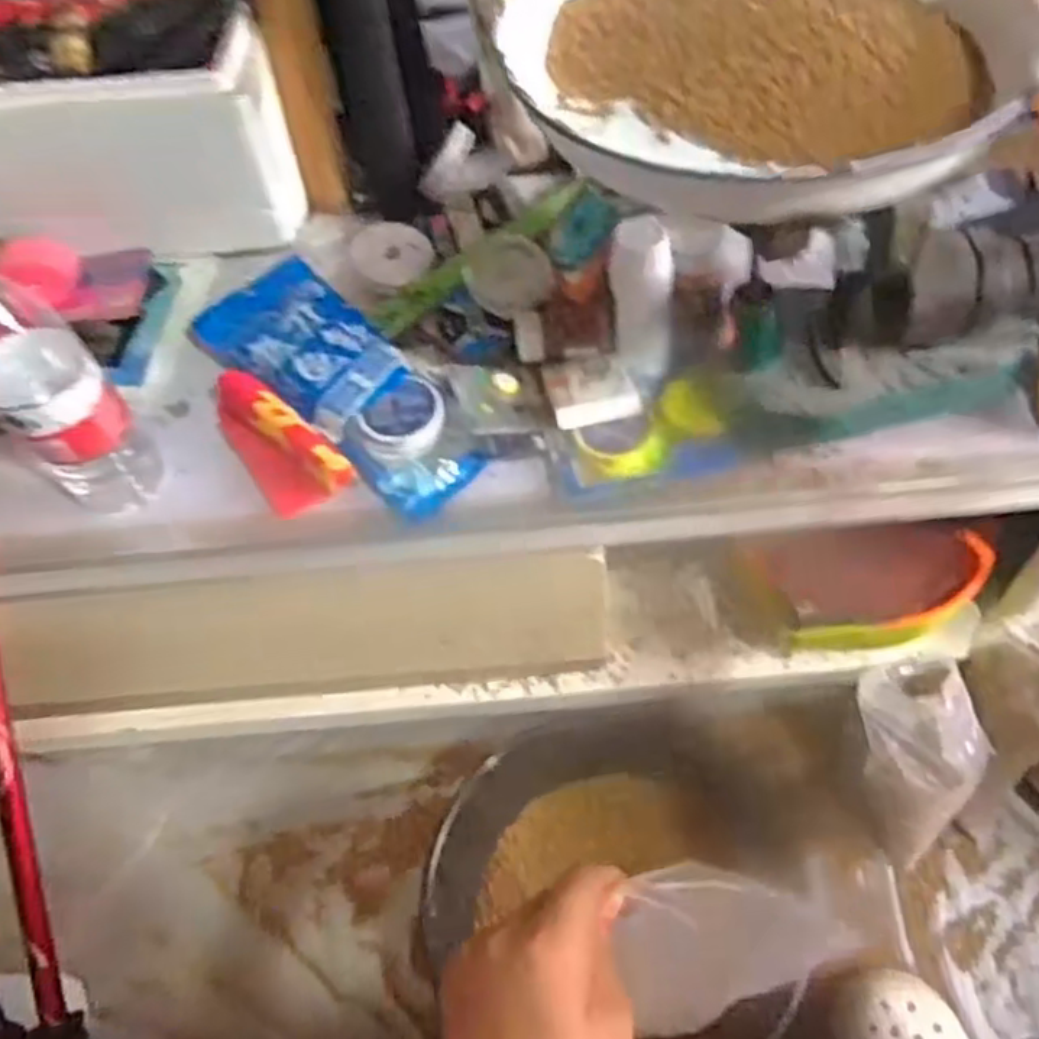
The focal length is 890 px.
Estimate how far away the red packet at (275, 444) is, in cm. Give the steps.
Opposite edges: (228, 369), (321, 507)
Physical size ≈ 11.7 cm
Size in the image = √((321 - 228)² + (507 - 369)²) = 166 px
Depth = focal length × physical size / size in the image = 890 × 11.7 / 166 = 62.7 cm
